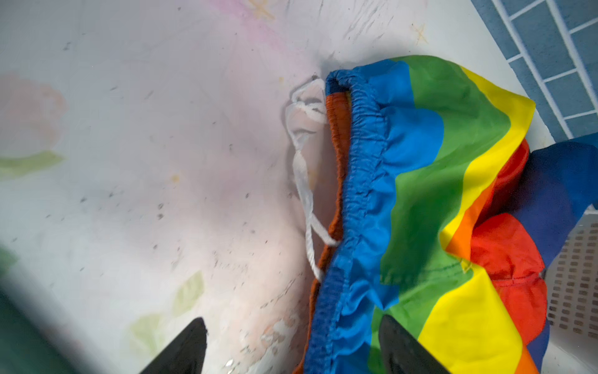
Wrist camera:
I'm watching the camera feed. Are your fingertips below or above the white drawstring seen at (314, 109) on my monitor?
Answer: below
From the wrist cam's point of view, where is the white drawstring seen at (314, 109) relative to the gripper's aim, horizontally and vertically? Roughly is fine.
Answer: right 23 mm and up 71 mm
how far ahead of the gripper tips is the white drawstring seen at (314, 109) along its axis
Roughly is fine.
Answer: about 146 mm
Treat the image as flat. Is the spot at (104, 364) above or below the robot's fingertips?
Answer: below
